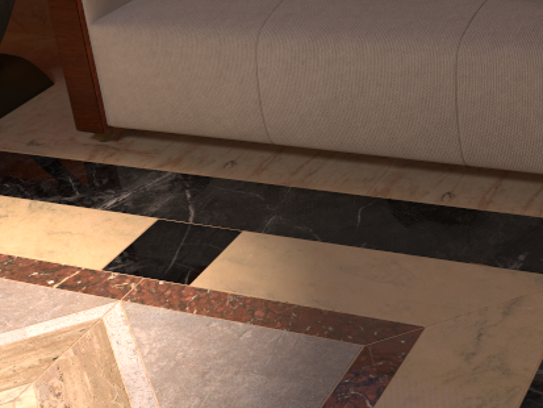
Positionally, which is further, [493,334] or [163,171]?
[163,171]

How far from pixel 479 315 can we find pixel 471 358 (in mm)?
144

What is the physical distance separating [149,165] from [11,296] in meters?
0.65

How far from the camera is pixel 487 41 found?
261 centimetres

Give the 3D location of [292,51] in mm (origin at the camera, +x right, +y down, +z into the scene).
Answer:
(52, -372, 2836)

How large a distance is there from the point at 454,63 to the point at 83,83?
109 centimetres

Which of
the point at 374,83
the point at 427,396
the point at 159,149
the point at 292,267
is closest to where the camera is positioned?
the point at 427,396

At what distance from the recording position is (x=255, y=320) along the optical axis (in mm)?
2420

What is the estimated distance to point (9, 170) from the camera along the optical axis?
3240 mm

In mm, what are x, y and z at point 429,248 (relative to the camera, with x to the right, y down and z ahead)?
(350, 97, 2577)

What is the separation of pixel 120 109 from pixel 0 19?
0.75 meters

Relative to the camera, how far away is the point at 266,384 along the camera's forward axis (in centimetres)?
222

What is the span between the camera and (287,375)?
2240 mm

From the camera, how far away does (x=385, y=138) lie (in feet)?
9.23

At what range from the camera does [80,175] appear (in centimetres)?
315

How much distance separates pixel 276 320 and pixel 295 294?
0.10 m

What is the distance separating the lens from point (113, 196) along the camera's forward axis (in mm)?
3010

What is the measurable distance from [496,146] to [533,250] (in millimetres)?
291

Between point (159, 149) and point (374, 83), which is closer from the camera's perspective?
point (374, 83)

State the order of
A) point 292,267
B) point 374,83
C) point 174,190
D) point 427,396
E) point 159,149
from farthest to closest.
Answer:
point 159,149 → point 174,190 → point 374,83 → point 292,267 → point 427,396

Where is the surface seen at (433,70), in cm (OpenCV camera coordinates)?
(37, -31, 267)

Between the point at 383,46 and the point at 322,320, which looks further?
the point at 383,46

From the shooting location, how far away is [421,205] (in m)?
2.75
